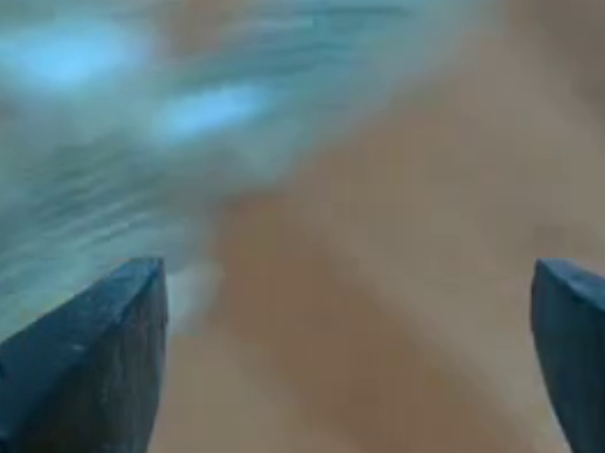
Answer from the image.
Prompt: Could you figure out which of the point at (502,357) and the point at (592,382) is farther away?
[1] the point at (502,357)
[2] the point at (592,382)
Response: [1] the point at (502,357)

Prompt: Is the point at (387,17) farther from the camera than the point at (316,412), or is it the other way around?
[1] the point at (316,412)
[2] the point at (387,17)
Response: [1] the point at (316,412)

Prompt: Tell me the distance from the viewpoint to the point at (109,231).
[1] 15.3 centimeters
[2] 31.2 centimeters
Response: [1] 15.3 centimeters

Prompt: Determine whether the point at (587,118) is positioned at a distance of less than 8.1 centimeters from the camera.
[1] Yes
[2] No
Response: [2] No

Prompt: Quick one: depth of the point at (433,219)?
[1] 10.3 centimeters
[2] 16.0 centimeters
[3] 38.9 centimeters
[4] 25.0 centimeters
Response: [2] 16.0 centimeters

